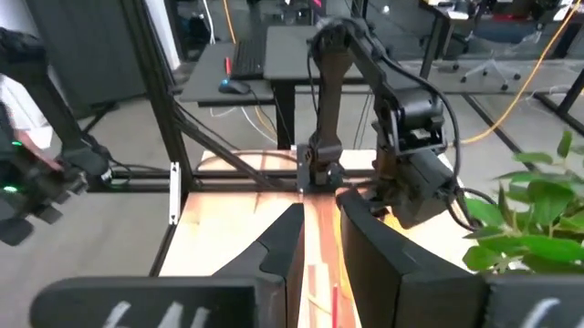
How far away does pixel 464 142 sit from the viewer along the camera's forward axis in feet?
7.822

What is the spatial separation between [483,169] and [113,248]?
2.475 m

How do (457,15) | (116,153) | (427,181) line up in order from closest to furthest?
(427,181) → (457,15) → (116,153)

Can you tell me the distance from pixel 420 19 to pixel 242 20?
2.224 meters

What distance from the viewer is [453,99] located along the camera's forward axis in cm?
296.7

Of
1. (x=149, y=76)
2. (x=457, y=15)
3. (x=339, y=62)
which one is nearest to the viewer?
(x=339, y=62)

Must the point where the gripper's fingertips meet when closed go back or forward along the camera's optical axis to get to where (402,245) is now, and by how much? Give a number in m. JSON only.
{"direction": "back", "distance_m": 0.037}

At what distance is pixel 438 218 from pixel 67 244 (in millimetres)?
1971

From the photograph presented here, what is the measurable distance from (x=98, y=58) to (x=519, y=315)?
337.2cm

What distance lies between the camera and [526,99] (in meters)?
2.975

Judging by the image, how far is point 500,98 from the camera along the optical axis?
297.9 cm

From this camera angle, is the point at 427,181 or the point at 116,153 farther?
the point at 116,153

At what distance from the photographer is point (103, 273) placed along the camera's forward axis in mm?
1549

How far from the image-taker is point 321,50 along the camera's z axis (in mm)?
533

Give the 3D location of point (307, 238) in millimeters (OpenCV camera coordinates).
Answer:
(22, 179, 712)

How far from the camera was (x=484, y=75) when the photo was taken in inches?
134.44

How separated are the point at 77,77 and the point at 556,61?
5.296 metres

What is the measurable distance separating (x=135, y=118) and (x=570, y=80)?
4.597 meters

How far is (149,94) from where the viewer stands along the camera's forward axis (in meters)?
0.629

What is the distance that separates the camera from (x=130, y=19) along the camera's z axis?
53.8 cm

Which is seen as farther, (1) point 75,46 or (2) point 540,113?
(2) point 540,113

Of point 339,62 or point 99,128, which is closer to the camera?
point 339,62

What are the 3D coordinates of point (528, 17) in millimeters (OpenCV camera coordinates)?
(1613, -1022, 2042)

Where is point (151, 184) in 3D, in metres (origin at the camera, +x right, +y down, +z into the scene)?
(-0.418, 0.059, 0.837)

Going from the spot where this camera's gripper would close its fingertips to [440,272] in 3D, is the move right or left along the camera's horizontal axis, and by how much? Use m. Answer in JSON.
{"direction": "right", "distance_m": 0.018}

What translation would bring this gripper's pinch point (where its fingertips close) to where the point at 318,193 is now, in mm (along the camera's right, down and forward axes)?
(48, 64, 712)

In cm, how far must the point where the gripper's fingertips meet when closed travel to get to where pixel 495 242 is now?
21.0
